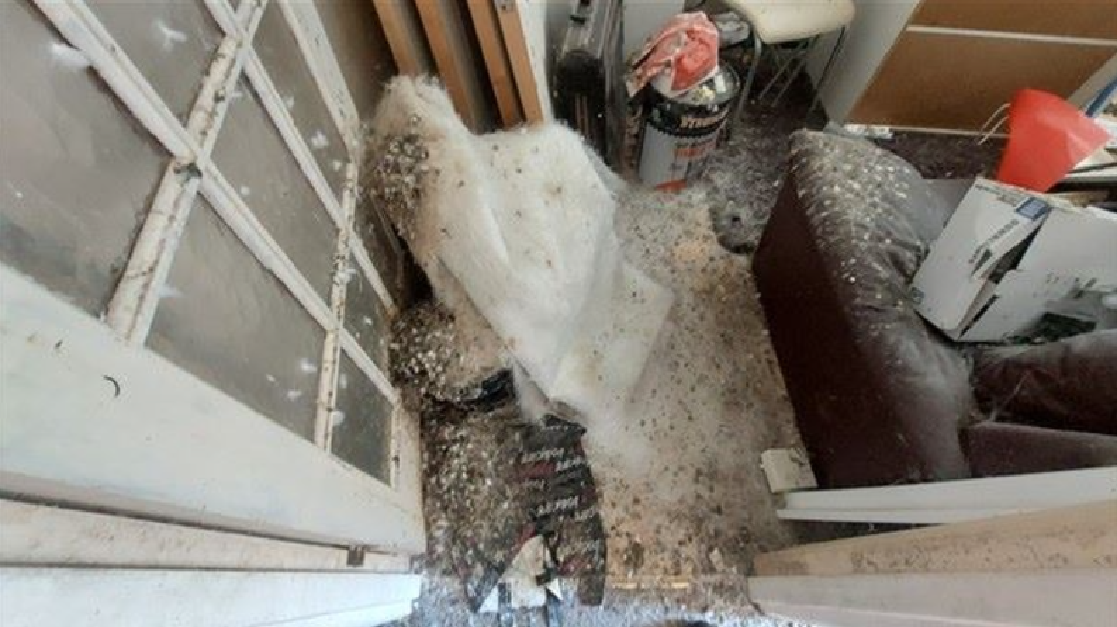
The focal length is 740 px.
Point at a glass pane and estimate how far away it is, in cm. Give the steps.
Pixel: (238, 325)
Opposite edges: (182, 241), (311, 437)
Apparent size = sqrt((311 - 182)^2 + (437 - 241)^2) = 235 px
Physical size: about 32.0 cm
Distance = focal length * physical size / apparent size = 740 * 32.0 / 235 = 100.8 cm
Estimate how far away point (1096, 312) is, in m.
1.44
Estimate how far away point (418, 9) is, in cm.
151.6
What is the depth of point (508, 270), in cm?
149.0
